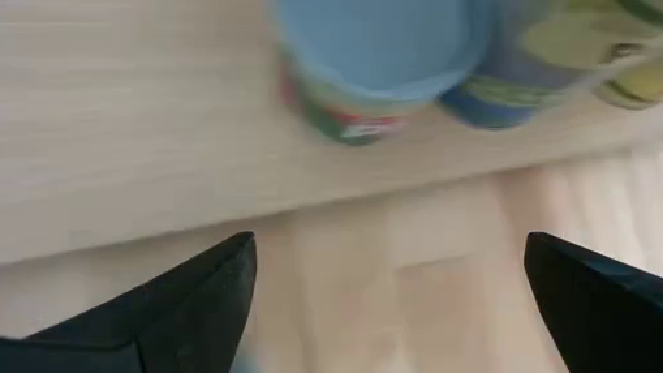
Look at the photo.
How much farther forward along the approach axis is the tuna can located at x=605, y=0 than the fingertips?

About 1.0 cm.

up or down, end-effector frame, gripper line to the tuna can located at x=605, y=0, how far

The tuna can located at x=605, y=0 is 6.0 cm up.

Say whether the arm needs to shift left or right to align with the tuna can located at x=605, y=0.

Right, no doubt.

